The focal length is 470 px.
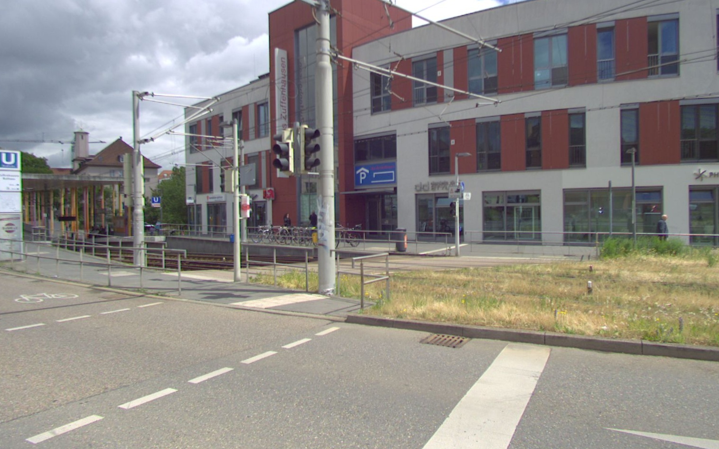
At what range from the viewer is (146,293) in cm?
1087

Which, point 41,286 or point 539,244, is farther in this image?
point 539,244

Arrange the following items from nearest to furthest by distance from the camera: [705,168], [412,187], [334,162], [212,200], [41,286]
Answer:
[334,162], [41,286], [705,168], [412,187], [212,200]

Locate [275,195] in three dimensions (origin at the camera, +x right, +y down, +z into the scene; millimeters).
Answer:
(-6189, -2091, 35032)

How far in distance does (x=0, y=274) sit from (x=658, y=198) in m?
26.9

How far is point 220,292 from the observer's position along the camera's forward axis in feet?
35.6

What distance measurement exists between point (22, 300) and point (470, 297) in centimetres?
959

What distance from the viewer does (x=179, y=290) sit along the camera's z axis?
11440 millimetres

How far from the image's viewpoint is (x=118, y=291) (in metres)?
11.4

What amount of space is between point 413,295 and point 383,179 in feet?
65.7

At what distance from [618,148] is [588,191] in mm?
2379

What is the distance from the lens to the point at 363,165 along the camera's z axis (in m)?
30.4

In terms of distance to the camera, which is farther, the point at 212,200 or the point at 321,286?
the point at 212,200

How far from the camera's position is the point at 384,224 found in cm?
3052

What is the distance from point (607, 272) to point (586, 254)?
796 centimetres

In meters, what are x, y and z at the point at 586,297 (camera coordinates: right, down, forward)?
(4.40, 1.37, 9.23)

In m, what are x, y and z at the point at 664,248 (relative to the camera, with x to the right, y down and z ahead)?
(10.91, 0.82, 17.05)

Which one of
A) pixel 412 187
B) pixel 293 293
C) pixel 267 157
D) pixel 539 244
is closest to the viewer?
pixel 293 293

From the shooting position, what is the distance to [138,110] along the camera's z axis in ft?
53.3

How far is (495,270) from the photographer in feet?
47.6

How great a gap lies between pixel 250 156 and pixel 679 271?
32289 millimetres

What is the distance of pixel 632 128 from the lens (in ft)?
73.9

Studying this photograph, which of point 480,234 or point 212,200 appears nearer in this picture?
point 480,234
